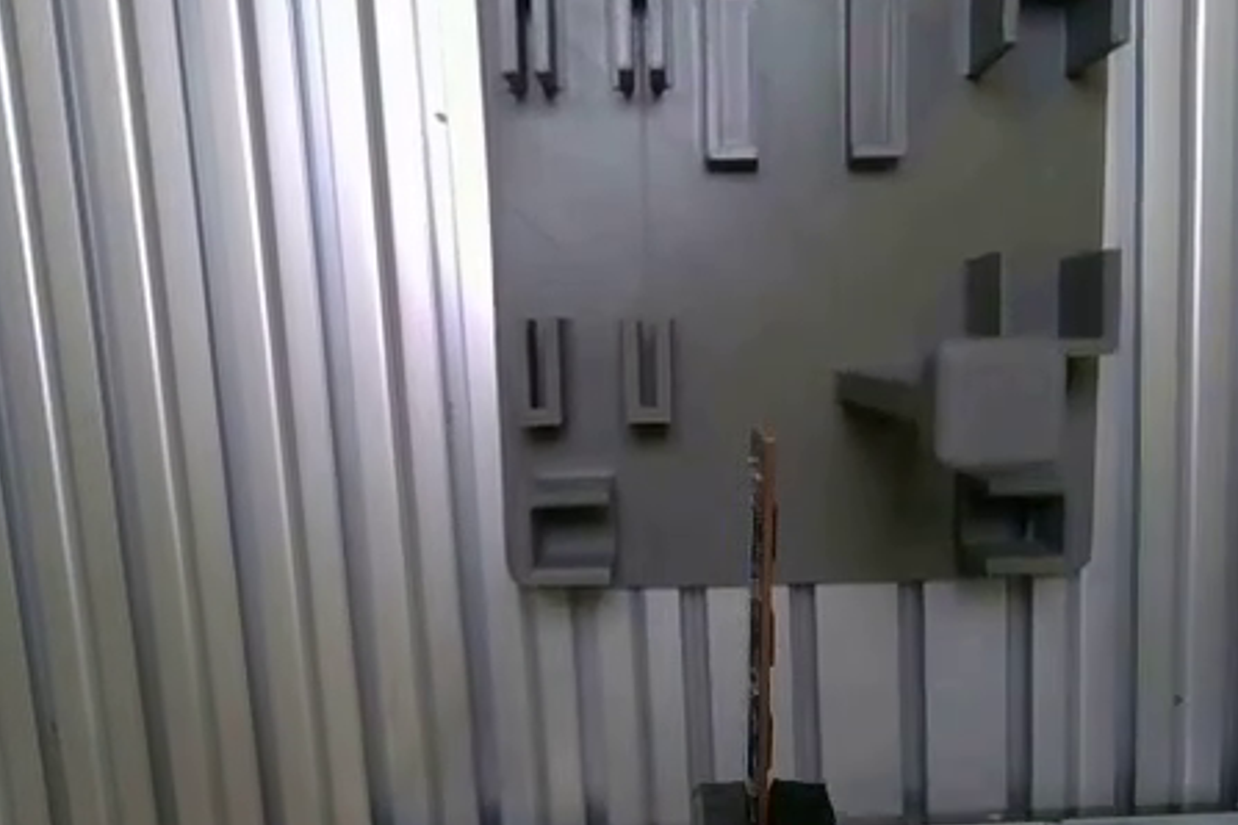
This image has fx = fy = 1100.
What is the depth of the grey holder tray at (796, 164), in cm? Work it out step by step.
Physical size ≈ 19.7 cm
Edge pixels: (497, 263), (1109, 254)
Apparent size = √((1109 - 497)² + (263 - 254)²) = 612 px
Depth = focal length × physical size / apparent size = 1100 × 19.7 / 612 = 35.4 cm
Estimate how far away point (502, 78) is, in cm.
35.7
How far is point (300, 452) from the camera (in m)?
0.38
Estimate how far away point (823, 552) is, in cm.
38.6
